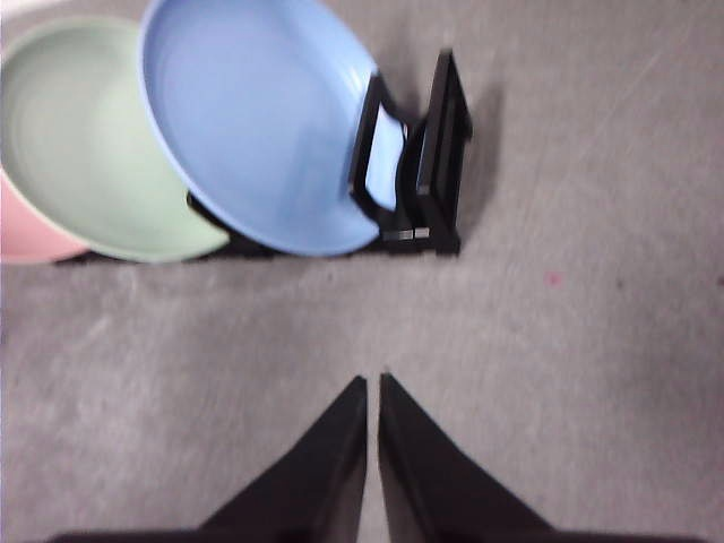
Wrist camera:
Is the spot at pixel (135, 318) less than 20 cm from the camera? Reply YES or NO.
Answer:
NO
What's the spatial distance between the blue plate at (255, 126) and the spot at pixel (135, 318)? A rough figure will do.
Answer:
20 cm
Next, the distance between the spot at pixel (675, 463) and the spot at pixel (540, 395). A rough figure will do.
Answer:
Approximately 7 cm.
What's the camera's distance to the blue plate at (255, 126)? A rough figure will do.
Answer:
34 cm, roughly.
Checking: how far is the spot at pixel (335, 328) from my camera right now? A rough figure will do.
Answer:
The camera is 36 cm from the spot at pixel (335, 328).
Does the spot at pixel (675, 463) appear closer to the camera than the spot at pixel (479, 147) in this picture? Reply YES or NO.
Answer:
YES
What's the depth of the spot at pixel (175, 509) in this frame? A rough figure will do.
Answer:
Approximately 34 cm.
